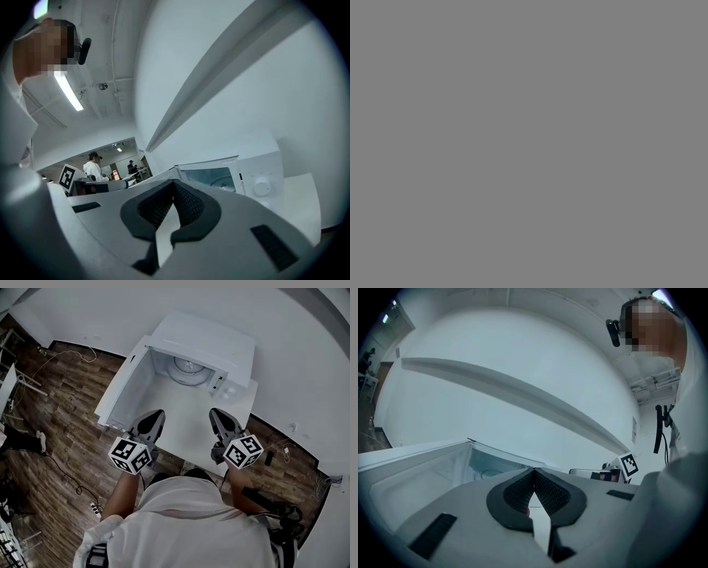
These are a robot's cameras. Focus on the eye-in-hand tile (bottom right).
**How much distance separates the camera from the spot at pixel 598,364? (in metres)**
~0.861 m.

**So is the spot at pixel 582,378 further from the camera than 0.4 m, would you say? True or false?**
True.

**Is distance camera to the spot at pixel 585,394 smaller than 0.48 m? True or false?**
False.

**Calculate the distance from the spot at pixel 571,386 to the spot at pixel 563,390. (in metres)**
~0.114 m.

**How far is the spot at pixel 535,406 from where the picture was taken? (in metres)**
~0.748 m.

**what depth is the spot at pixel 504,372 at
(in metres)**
~0.548 m.

